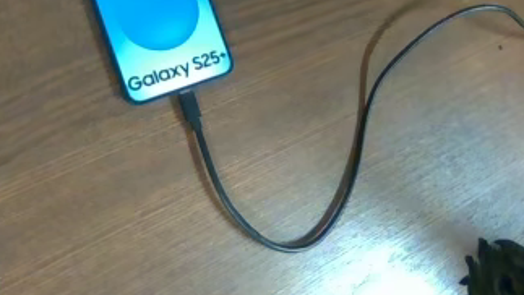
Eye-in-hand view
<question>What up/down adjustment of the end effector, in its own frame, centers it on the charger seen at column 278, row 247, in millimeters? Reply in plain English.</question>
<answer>You'd move 186 mm down.</answer>
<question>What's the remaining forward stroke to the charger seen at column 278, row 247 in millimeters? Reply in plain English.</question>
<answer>Still 198 mm.</answer>
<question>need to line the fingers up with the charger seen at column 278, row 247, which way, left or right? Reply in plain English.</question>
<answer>Right, no doubt.</answer>
